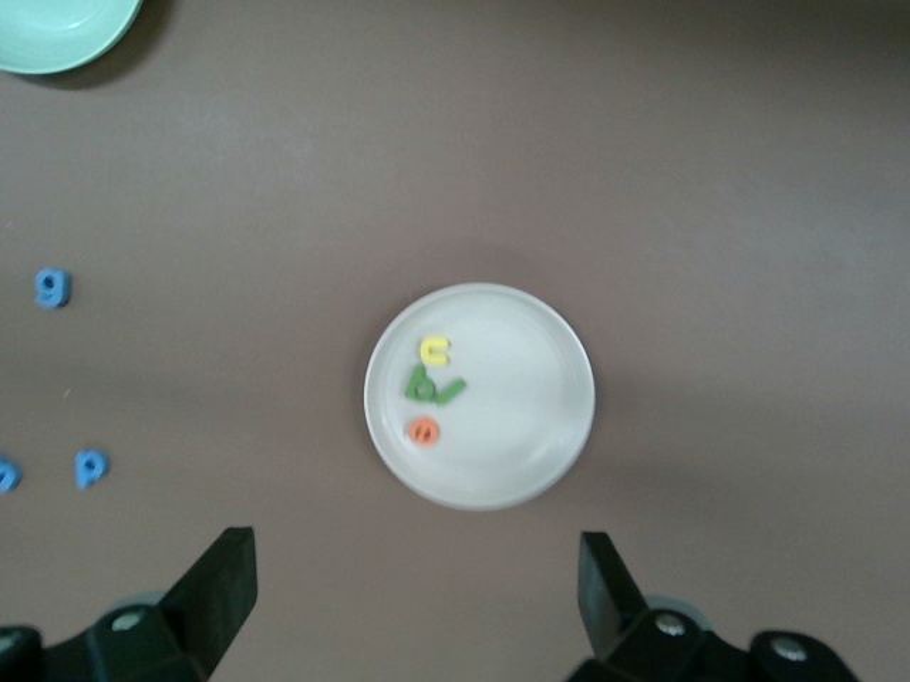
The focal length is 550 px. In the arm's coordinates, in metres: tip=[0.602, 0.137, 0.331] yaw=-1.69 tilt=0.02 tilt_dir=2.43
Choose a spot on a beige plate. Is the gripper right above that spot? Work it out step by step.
Beige plate: pixel (526, 412)
Spot straight below the gripper: (447, 360)
Error right in the picture ≈ 0.071 m
Error up in the picture ≈ -0.050 m
Picture right, in the arm's axes = (cos(yaw), sin(yaw)) = (cos(-1.69), sin(-1.69)) = (-0.119, -0.993)
Picture up, in the arm's axes = (-sin(yaw), cos(yaw)) = (0.993, -0.119)
Move = error right · picture right + error up · picture up = 0.071 · (-0.119, -0.993) + (-0.050) · (0.993, -0.119) = (-0.058, -0.065) m
Goal = tip + move = (0.602, 0.137) + (-0.058, -0.065) = (0.544, 0.072) m
Length of the move = √((-0.058)² + (-0.065)²) = 0.087 m
Lined up (within 0.02 m)? 0.087 ≥ 0.02, so no
